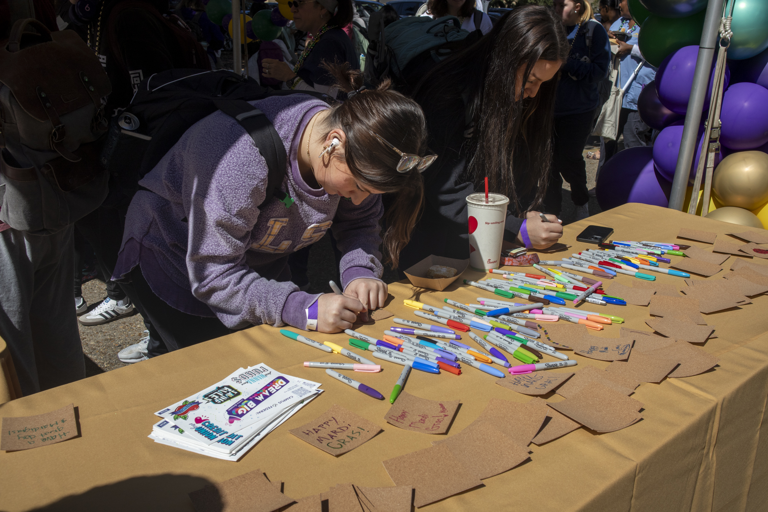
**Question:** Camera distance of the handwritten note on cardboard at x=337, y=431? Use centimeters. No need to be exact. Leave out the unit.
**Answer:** 98

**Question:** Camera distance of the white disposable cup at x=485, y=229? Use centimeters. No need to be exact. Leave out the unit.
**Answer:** 149

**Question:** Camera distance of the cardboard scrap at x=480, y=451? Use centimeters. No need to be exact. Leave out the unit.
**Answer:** 94

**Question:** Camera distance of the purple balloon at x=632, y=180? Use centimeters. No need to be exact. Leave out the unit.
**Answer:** 251

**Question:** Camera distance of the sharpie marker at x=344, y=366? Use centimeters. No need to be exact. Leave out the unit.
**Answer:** 113

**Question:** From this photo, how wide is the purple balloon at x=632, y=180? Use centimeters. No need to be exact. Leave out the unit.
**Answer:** 28

